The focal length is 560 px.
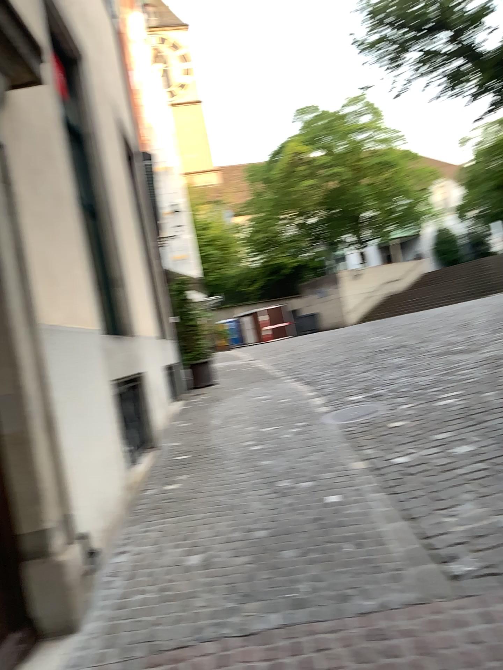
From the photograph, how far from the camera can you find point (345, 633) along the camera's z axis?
2.31 meters

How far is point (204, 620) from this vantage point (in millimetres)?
2607

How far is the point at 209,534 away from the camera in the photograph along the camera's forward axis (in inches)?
140

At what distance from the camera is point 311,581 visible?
2771mm

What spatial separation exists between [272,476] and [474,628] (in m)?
2.39

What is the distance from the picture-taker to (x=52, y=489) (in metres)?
2.84

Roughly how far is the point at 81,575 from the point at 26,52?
2803 millimetres

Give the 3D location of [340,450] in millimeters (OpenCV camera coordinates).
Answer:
(760, 1011, 4832)

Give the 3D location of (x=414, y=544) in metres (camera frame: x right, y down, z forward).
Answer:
(0.85, 1.11, 2.94)

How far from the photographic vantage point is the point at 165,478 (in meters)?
4.99

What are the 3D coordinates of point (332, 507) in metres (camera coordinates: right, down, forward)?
(0.52, 1.13, 3.62)

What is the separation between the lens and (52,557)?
272cm

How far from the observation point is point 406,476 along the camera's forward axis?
3.93m

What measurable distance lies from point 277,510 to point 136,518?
110cm

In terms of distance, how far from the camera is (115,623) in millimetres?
2727
